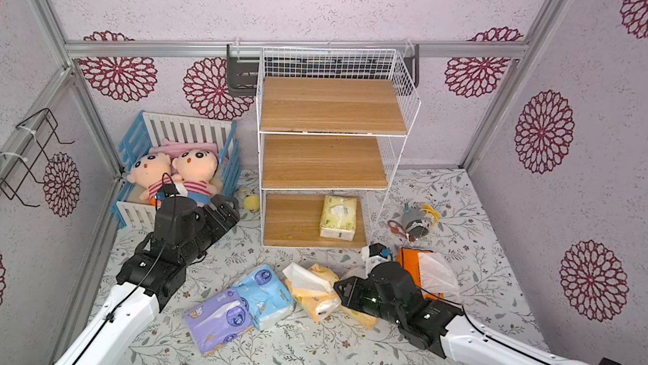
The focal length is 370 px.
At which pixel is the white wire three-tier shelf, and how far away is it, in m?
(333, 124), 0.740 m
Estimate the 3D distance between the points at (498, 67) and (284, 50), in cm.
63.9
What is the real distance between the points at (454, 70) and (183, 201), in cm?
85.9
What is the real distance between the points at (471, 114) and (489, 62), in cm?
16.8
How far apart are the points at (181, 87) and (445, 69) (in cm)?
74.5
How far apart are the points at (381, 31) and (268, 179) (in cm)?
48.0
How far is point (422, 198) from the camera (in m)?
1.17
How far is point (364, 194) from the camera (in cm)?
116.5
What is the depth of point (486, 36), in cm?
95.4
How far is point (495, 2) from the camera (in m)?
0.89
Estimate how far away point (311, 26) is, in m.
0.93
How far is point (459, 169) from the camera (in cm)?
124.5
